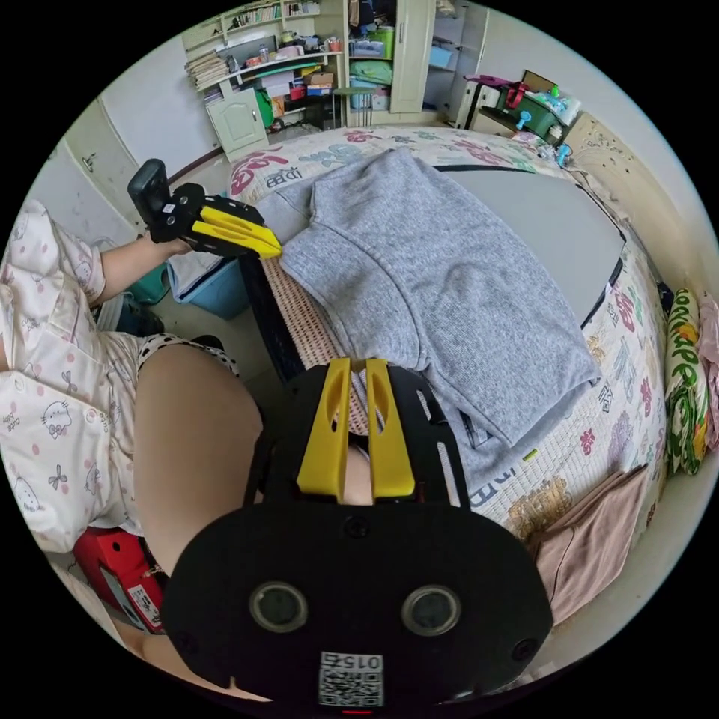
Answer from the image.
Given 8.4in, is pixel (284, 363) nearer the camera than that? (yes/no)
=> No.
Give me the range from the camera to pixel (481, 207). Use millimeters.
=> That's 389mm.
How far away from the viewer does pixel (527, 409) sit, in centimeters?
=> Its depth is about 28.8cm.
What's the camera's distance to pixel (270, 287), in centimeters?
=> It's about 41.6cm away.
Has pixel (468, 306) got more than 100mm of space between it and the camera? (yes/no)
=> Yes.
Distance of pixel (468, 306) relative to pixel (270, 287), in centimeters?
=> About 38.9cm apart.
